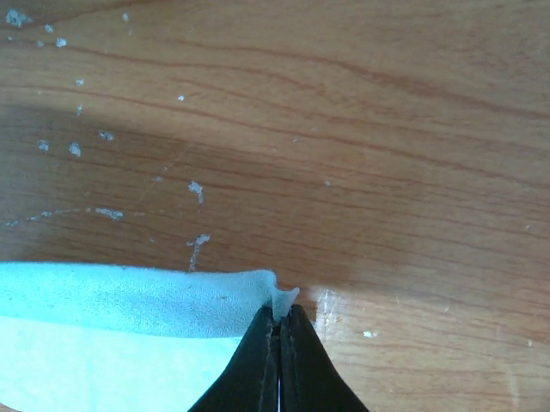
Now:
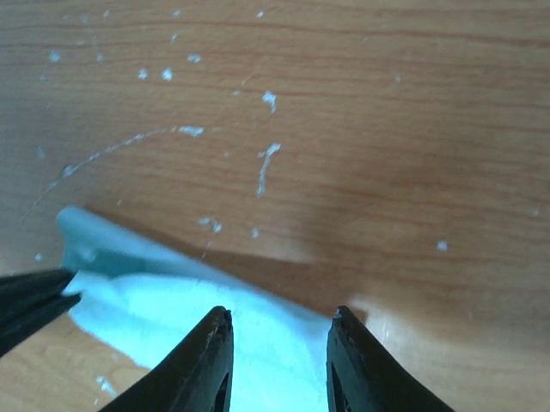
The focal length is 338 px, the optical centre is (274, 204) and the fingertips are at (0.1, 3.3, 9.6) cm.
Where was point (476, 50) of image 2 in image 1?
[400, 164]
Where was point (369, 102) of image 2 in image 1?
[300, 203]
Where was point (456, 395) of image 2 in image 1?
out of view
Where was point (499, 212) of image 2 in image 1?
[416, 308]
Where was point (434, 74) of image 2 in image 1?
[362, 182]
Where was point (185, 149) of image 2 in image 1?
[104, 232]
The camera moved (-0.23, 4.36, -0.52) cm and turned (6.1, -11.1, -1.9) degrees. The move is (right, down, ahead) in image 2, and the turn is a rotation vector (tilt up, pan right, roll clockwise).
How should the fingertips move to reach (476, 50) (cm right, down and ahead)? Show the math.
Match in image 1: (400, 164)
Lens distortion: small
Without the rotation = (400, 164) rotated by (-6.1, 11.1, 1.9) degrees = (481, 204)
Shift in y = 204 - 50 = 154 px
Pixels from centre = 204 - 204 = 0 px
Depth = (focal length * move down - pixels from centre * move ahead) / shift = (338 * 4.36 - 0 * (-0.52)) / 154 = (1473.68 - 0) / 154 = 1473.68 / 154 = 9.6 cm
Right of the camera = (x - centre x) * depth / focal length = (476 - 274) * 9.6 / 338 = 5.7 cm
Down from the camera = (y - centre y) * depth / focal length = (50 - 204) * 9.6 / 338 = -4.4 cm
From the fingertips = (right, down, depth) - fingertips = (5.7, -4.4, 9.6) - (0.1, 3.3, 9.6) = (5.6, -7.7, 0.0) cm
Would the fingertips close on that exact spot? no
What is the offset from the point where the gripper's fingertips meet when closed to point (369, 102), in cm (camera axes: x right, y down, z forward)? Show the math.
Match in image 1: (300, 203)
Lens distortion: small
Without the rotation = (300, 203) rotated by (-6.1, 11.1, 1.9) degrees = (368, 242)
Shift in y = 242 - 102 = 140 px
Pixels from centre = 242 - 204 = 38 px
Depth = (focal length * move down - pixels from centre * move ahead) / shift = (338 * 4.36 - 38 * (-0.52)) / 140 = (1473.68 - (-19.76)) / 140 = 1493.44 / 140 = 10.7 cm
Right of the camera = (x - centre x) * depth / focal length = (369 - 274) * 10.7 / 338 = 3.0 cm
Down from the camera = (y - centre y) * depth / focal length = (102 - 204) * 10.7 / 338 = -3.2 cm
From the fingertips = (right, down, depth) - fingertips = (3.0, -3.2, 10.7) - (0.1, 3.3, 9.6) = (2.9, -6.5, 1.1) cm
Would the fingertips close on that exact spot? no
